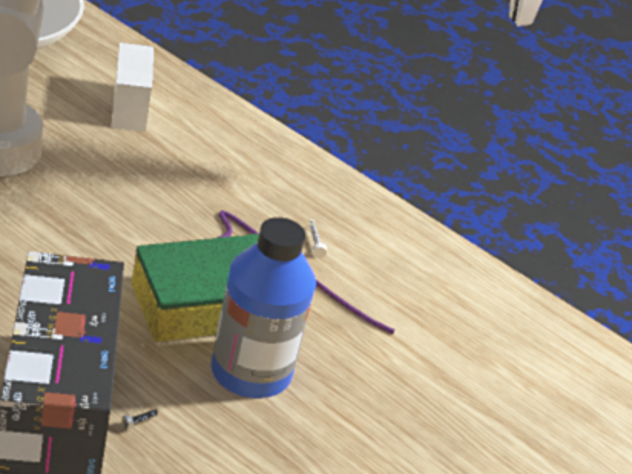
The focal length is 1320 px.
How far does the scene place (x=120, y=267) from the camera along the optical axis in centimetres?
86.7

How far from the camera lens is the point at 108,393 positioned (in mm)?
777

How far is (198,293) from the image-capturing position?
36.28 inches

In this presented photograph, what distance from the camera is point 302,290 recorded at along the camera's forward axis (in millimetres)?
862

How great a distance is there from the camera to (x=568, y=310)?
3.442 ft

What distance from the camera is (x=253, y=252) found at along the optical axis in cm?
86.0
